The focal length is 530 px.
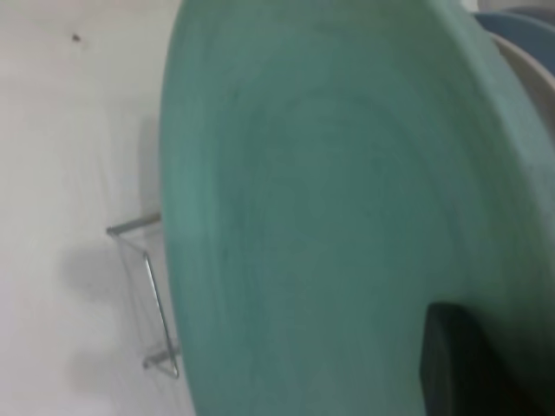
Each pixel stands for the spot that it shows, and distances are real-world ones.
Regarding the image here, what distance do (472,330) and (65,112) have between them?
28.8 centimetres

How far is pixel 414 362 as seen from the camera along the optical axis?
16.0 centimetres

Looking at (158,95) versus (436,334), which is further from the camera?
(158,95)

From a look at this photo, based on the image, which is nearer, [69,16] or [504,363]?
[504,363]

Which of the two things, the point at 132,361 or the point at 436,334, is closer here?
the point at 436,334

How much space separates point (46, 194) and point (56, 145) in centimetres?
3.1

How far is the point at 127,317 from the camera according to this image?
33.3 centimetres

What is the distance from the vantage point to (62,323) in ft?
1.047

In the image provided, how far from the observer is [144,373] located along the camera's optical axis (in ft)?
1.099

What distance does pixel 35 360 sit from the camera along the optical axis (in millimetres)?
312

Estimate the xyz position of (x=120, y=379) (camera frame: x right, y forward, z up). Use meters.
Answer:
(-0.094, 0.329, -0.103)

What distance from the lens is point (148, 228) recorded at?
13.42 inches

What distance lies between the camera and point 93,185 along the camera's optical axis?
1.084 ft

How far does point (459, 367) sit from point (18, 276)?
283mm

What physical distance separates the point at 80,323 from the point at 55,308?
0.055ft

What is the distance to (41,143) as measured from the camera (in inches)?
12.63

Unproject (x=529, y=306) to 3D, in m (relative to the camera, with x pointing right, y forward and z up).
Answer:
(0.047, 0.097, -0.017)

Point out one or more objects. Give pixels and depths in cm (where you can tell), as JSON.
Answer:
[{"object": "rack", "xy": [152, 286], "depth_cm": 33.8}, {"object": "green plate", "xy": [329, 208]}]
